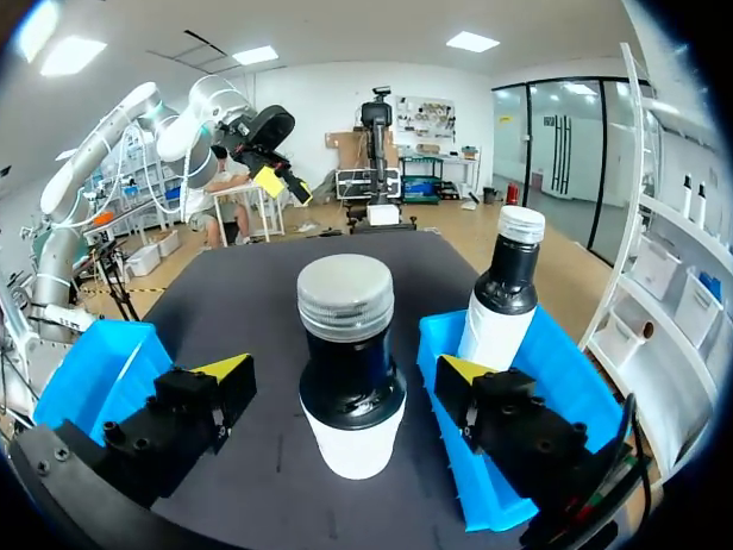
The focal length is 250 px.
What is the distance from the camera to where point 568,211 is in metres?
2.575

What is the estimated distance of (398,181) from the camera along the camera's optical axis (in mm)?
3495

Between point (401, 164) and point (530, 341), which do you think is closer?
point (530, 341)

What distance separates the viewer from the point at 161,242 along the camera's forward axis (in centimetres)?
226.3

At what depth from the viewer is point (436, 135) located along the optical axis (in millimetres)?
3792

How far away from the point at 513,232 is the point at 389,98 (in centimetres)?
437.5

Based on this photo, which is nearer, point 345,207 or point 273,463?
point 273,463

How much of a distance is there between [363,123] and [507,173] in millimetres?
3020

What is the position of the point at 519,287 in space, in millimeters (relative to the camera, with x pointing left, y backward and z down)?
(-126, -179, 11)

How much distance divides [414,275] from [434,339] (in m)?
0.226

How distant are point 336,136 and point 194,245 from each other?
8.626 ft

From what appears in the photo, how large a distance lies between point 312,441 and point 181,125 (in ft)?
1.860

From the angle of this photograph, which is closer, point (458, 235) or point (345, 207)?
point (458, 235)

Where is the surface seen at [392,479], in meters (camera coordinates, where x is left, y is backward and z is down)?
(-0.026, -0.173, 0.186)

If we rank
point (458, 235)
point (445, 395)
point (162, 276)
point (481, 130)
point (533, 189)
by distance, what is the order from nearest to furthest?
point (445, 395) < point (162, 276) < point (458, 235) < point (533, 189) < point (481, 130)

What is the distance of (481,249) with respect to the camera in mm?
2345

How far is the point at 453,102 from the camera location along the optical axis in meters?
3.500

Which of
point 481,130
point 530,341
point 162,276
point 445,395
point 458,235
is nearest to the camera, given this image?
point 445,395

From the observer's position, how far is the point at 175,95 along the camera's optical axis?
2.556 meters

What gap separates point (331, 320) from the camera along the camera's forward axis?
91 mm

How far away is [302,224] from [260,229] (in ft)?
1.834

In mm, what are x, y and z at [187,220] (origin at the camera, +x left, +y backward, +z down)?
(1668, -1881, -504)

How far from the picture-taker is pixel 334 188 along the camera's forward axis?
149.62 inches
